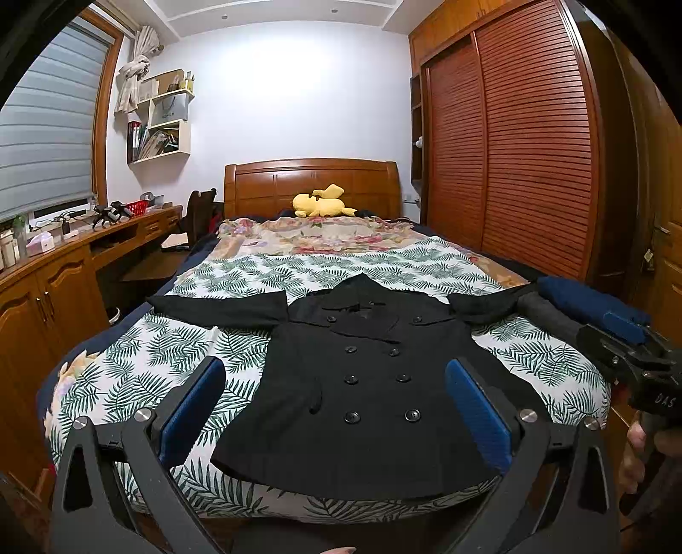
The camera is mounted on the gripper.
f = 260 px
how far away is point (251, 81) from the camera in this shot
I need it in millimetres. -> 1615 millimetres.
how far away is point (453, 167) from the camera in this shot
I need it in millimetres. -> 1420 millimetres.
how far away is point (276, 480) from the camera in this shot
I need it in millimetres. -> 237 millimetres.
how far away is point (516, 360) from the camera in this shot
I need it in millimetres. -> 443 millimetres.
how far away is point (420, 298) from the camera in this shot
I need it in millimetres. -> 715 millimetres.
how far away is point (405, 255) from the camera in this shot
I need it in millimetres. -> 1156 millimetres.
